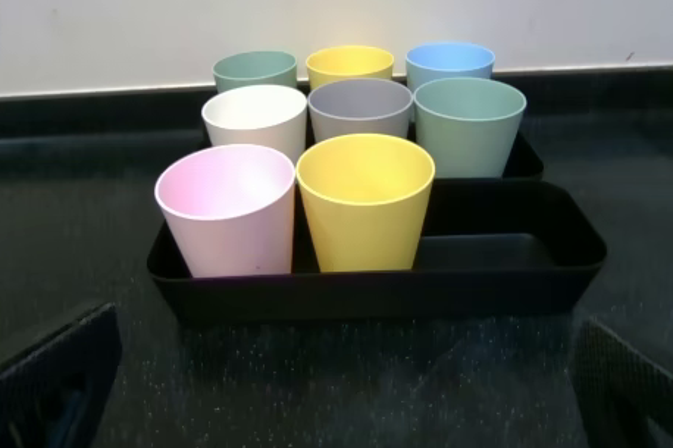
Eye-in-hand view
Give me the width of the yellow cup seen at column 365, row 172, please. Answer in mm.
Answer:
approximately 65mm
